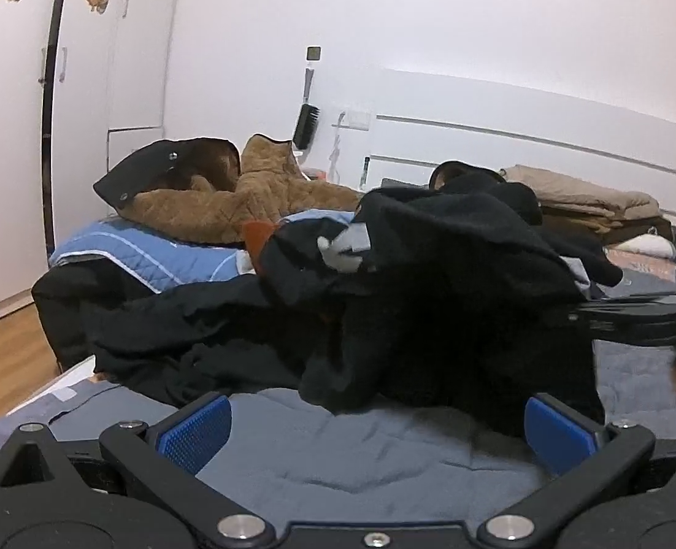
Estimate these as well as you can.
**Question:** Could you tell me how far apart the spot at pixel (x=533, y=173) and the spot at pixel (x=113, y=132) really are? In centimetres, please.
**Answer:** 177.3 centimetres or so.

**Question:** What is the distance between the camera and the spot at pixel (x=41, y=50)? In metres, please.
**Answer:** Around 1.346 metres.

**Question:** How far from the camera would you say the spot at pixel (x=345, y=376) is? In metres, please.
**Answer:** That's 0.468 metres.

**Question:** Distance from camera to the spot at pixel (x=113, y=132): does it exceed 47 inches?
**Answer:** yep

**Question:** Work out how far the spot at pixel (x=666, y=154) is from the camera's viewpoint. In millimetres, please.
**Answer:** About 1422 millimetres.

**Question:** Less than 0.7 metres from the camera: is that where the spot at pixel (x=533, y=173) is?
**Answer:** nope

